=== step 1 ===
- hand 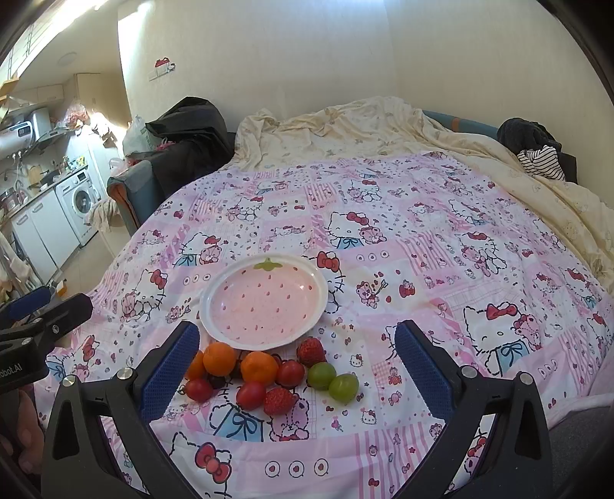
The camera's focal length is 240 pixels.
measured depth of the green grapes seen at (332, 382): 23 centimeters.
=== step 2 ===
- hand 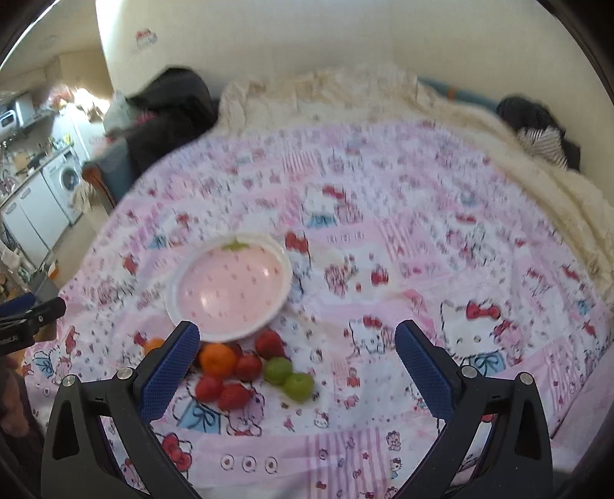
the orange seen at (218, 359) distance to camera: 24 centimeters.
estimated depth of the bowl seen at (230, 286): 36 centimeters.
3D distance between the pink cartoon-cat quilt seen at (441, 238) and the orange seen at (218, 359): 37 centimeters.
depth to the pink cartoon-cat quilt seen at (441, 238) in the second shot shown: 34 centimeters.
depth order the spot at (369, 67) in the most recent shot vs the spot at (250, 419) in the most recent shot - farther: The spot at (369, 67) in the most recent shot.
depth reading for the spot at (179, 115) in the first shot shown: 106 centimeters.
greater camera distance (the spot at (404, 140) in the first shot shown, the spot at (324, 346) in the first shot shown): The spot at (404, 140) in the first shot shown.
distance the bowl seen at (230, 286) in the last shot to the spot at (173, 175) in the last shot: 43 centimeters.
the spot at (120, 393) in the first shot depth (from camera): 5 centimeters.
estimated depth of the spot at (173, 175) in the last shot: 58 centimeters.
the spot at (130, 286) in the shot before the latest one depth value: 39 centimeters.
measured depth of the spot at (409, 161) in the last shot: 54 centimeters.
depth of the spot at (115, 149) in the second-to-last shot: 232 centimeters.
